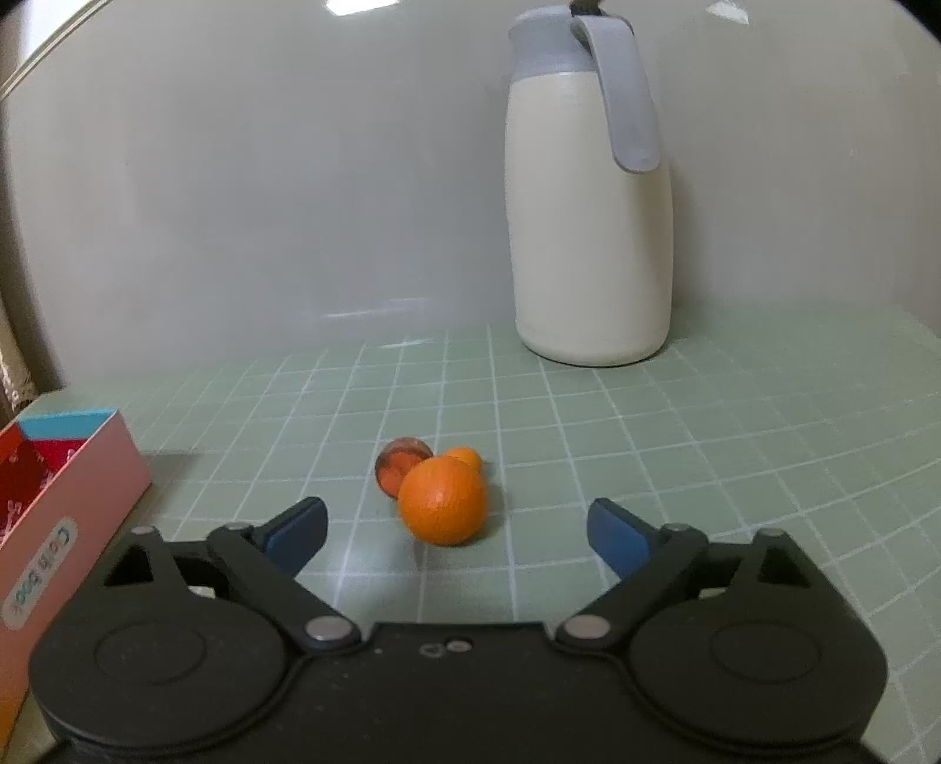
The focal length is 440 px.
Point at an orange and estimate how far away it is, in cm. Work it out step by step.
Location: (442, 494)
Opposite edges: (442, 455), (442, 545)
Apparent span = 545 - 455 = 90 px
Actual span ~ 3.8 cm
Distance = focal length * actual span / apparent span = 440 * 3.8 / 90 = 18.6 cm
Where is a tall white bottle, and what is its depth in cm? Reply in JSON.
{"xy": [589, 203], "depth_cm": 25.1}
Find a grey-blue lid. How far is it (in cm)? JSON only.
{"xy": [544, 40], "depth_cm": 21.2}
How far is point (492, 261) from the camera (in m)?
0.40
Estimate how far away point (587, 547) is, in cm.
17.6
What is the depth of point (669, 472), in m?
0.21
